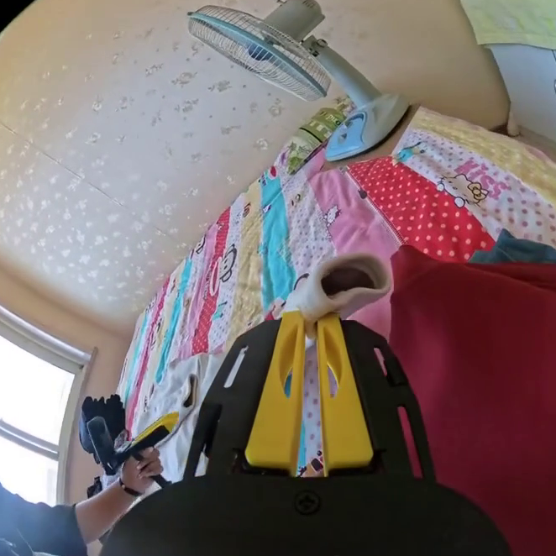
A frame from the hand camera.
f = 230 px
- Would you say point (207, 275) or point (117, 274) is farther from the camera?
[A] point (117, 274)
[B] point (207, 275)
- A
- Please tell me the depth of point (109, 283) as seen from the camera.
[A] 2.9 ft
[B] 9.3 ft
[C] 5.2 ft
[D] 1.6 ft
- C
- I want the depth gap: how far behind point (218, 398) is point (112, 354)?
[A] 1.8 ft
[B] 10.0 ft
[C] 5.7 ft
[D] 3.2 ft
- C
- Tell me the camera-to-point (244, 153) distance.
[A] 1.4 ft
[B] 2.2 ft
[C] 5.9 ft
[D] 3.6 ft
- D
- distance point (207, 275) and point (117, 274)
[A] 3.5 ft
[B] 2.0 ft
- A
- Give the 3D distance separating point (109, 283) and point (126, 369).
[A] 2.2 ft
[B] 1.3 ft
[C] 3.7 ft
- A
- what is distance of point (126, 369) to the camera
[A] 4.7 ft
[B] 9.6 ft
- A
